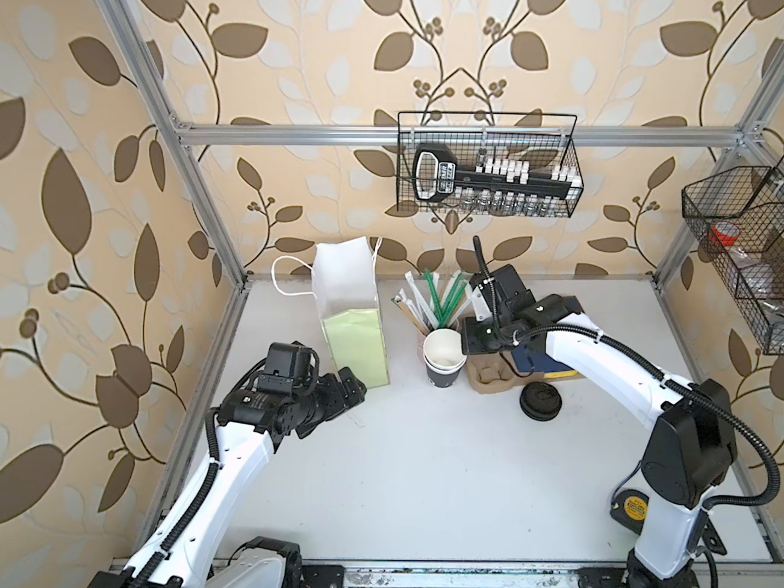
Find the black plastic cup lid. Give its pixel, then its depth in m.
(539, 401), 0.963 m
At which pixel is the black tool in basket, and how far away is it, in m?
(437, 177), 0.861 m
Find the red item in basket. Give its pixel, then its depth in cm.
(721, 232), 87.8 cm
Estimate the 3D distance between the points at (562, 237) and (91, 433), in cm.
108.8
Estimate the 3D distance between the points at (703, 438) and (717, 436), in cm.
1.9
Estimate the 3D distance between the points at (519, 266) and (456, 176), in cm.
44.7
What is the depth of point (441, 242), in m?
1.174
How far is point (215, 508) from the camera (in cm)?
45.4
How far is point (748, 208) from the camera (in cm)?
89.5
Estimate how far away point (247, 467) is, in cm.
49.7
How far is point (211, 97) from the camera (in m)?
0.891
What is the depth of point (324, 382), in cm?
72.4
